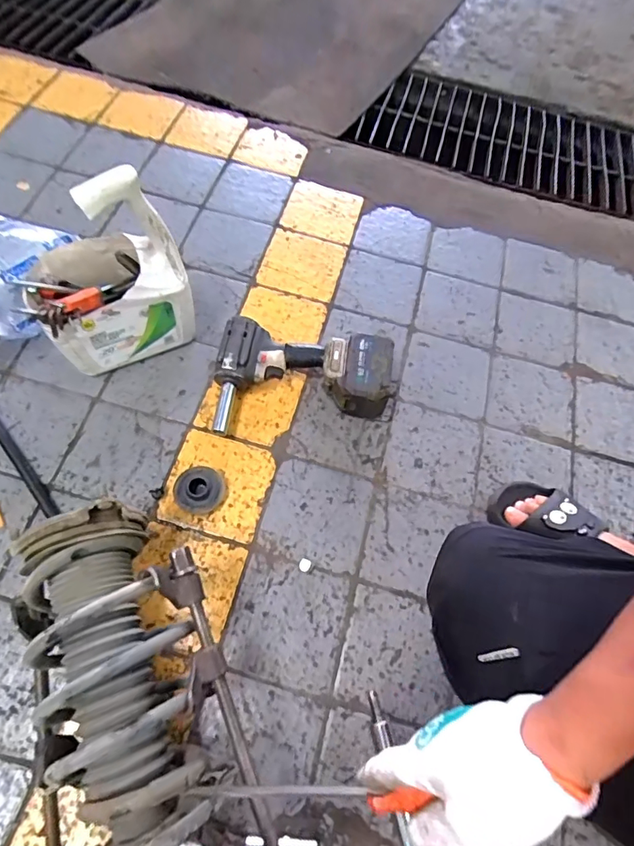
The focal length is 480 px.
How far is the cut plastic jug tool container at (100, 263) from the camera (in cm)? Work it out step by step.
Opposite edges: (74, 186), (158, 355)
Real size: about 27.7 cm
Size in pixels = sqrt((158 - 74)^2 + (355 - 186)^2) = 189 px
Distance from the camera = focal length * real size / size in pixels = 480 * 27.7 / 189 = 70.3 cm
